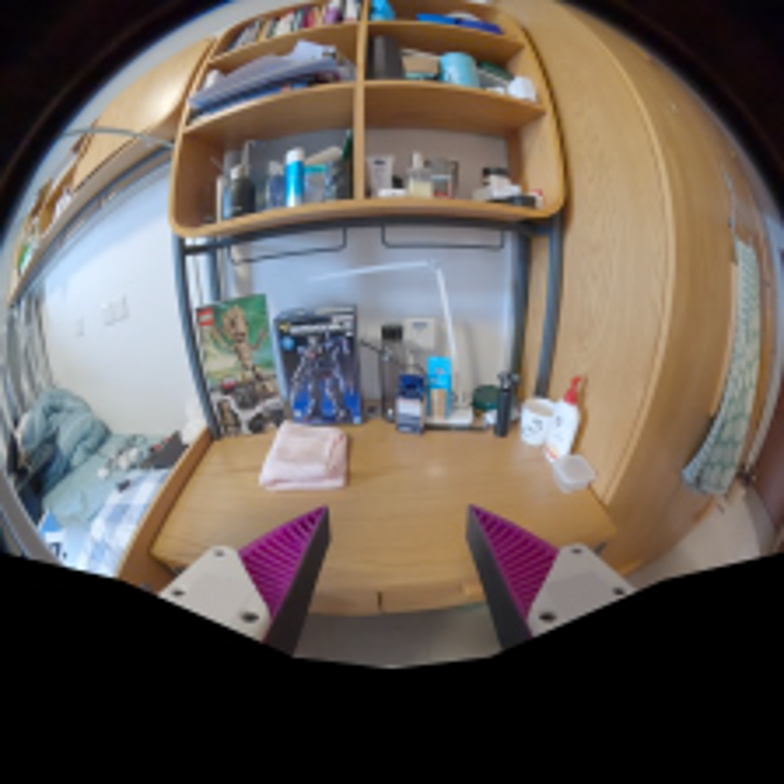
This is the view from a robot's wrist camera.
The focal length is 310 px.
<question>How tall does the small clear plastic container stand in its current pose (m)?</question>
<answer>0.043 m</answer>
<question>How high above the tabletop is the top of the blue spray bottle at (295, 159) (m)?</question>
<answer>0.679 m</answer>
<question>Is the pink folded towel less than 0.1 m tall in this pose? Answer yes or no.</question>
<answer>yes</answer>
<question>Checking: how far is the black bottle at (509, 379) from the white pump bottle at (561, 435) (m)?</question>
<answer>0.181 m</answer>
